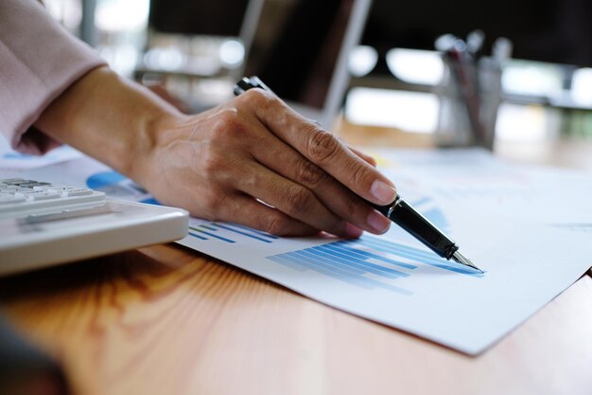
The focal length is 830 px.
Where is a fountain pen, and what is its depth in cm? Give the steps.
Pixel: (397, 207)
Endpoints: (240, 80), (482, 272)
Apparent span = √((482 - 240)² + (272 - 80)²) = 309 px
True span ≈ 13.5 cm
Depth = focal length · true span / apparent span = 830 · 13.5 / 309 = 36.3 cm
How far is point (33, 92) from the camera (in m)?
0.425
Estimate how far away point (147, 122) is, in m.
0.431
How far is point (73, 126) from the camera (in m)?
0.439
